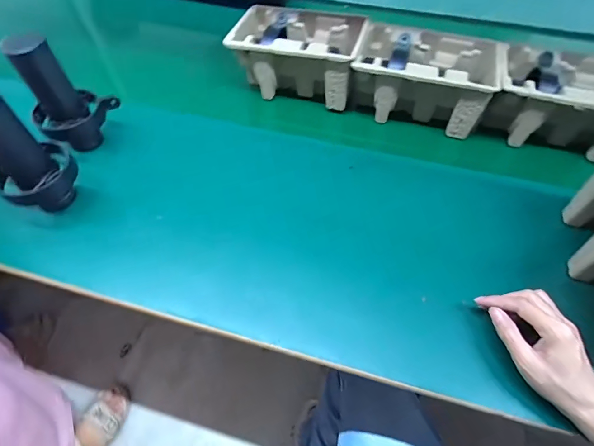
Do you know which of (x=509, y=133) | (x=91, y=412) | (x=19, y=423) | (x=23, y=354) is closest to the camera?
(x=509, y=133)

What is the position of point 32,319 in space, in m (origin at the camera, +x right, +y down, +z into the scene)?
(-0.828, 0.302, 1.106)

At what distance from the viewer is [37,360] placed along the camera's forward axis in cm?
113.5

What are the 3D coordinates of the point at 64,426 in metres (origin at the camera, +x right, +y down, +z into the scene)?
(-0.589, 0.515, 0.895)

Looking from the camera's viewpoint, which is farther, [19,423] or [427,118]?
[19,423]

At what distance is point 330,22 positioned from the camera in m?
0.646

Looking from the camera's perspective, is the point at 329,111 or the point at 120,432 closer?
the point at 329,111

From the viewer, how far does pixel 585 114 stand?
48.4 centimetres

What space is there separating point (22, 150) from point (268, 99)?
1.295 feet

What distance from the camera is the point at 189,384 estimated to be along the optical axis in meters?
1.069

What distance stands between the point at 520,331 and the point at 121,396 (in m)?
1.051

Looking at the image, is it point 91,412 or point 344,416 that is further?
point 91,412

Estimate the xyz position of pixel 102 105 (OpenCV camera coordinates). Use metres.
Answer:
(-0.307, -0.186, 0.559)

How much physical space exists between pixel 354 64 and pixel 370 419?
60.5cm

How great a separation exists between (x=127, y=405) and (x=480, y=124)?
3.761 ft

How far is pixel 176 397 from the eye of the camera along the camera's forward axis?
105.5 centimetres

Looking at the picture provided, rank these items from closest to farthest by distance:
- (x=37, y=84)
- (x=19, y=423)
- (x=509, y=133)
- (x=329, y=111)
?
(x=37, y=84) < (x=509, y=133) < (x=329, y=111) < (x=19, y=423)

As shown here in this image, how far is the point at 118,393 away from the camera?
1032 millimetres

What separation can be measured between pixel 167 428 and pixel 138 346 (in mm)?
252

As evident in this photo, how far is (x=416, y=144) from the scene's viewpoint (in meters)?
0.634

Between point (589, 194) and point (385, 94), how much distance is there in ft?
1.031

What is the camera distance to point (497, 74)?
532 mm

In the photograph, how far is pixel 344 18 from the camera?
2.068ft
